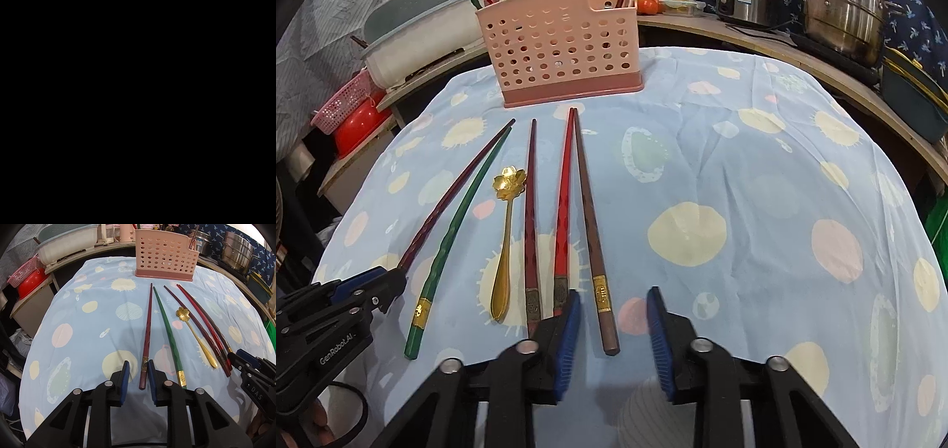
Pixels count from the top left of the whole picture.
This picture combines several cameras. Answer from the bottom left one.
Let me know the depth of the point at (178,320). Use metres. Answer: 0.173 m
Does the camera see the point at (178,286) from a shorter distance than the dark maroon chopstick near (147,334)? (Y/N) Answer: N
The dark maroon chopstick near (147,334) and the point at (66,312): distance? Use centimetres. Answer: 17.6 cm
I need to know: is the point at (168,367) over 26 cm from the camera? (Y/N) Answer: N
